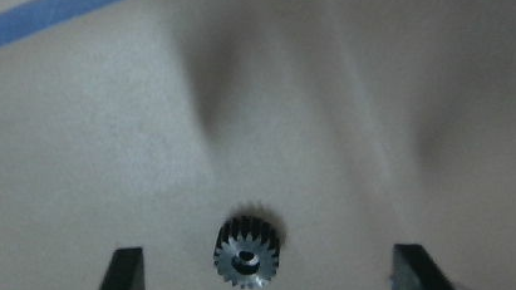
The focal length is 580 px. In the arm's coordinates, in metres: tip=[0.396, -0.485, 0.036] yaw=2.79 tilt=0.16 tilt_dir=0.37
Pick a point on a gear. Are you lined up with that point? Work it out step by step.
Gear: at (247, 245)
Going straight down, the gripper lands at: (272, 211)
Offset right in the picture ≈ -0.008 m
Offset up in the picture ≈ -0.008 m
Picture right, in the arm's axes = (cos(yaw), sin(yaw)) = (cos(2.79), sin(2.79)) = (-0.939, 0.344)
Picture up, in the arm's axes = (-sin(yaw), cos(yaw)) = (-0.344, -0.939)
Move = offset right × picture right + offset up × picture up = -0.008 × (-0.939, 0.344) + (-0.008) × (-0.344, -0.939) = (0.010, 0.005) m
New position = tip + move = (0.396, -0.485) + (0.010, 0.005) = (0.406, -0.480) m
Length of the move = √(0.010² + 0.005²) = 0.011 m
Lined up (within 0.02 m)? 0.011 < 0.02, so yes
